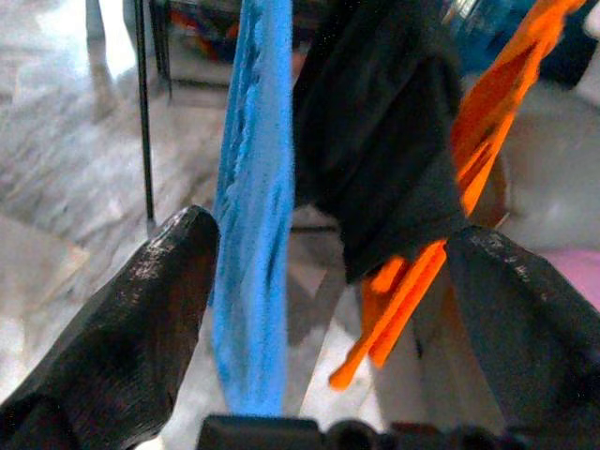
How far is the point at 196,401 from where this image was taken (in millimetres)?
749

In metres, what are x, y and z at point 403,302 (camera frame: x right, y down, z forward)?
(0.155, 0.120, 0.567)

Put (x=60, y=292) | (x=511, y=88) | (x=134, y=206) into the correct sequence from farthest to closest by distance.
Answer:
(x=134, y=206)
(x=60, y=292)
(x=511, y=88)

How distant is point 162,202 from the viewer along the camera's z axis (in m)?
1.07

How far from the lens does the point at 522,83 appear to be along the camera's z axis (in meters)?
0.42

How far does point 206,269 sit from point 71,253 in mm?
976

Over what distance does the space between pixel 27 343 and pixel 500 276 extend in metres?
0.92

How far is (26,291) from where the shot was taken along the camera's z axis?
826mm

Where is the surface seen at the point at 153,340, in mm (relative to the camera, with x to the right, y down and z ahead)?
(-25, 20, 64)

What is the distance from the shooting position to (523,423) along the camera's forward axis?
2.87 inches

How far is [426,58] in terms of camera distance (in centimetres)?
31.2

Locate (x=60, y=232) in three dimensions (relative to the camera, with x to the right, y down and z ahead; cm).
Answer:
(-59.4, 2.8, 94.1)

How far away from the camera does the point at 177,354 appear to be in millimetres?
76

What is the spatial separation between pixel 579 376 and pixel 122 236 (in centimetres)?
103.6

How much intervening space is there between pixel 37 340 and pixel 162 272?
0.89 metres

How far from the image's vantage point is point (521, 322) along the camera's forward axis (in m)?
0.07

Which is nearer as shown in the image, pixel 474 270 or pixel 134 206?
pixel 474 270

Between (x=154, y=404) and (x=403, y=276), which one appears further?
(x=403, y=276)

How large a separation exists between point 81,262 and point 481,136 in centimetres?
88.4

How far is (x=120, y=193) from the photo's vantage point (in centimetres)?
107.0

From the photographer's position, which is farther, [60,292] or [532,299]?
[60,292]

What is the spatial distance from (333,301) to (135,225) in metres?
0.56

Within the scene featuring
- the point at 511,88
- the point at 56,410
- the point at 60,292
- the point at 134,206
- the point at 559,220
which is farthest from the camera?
the point at 134,206
